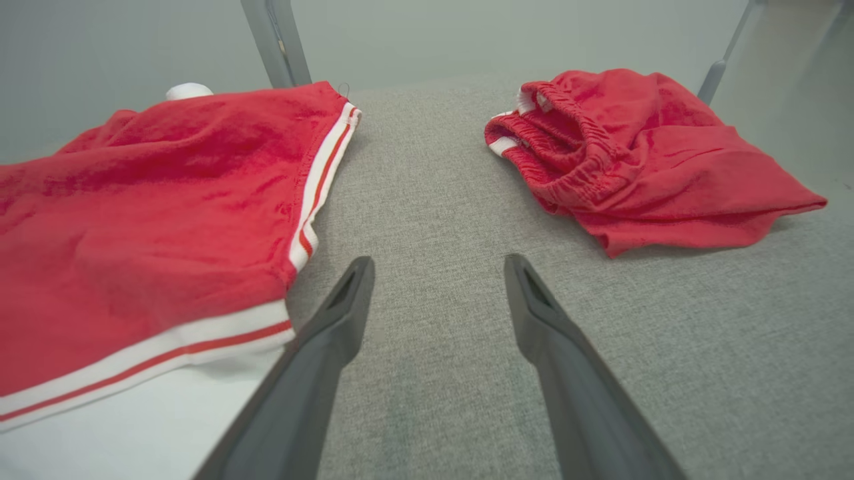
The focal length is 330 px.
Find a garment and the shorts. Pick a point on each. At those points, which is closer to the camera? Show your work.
Garment: at (134, 221), depth ≈ 19.6 cm
Shorts: at (640, 161), depth ≈ 17.2 cm
Compare the depths: 17.2 < 19.6
Closer: shorts
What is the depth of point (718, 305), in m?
0.16
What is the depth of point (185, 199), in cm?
21.2
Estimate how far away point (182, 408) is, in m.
0.13
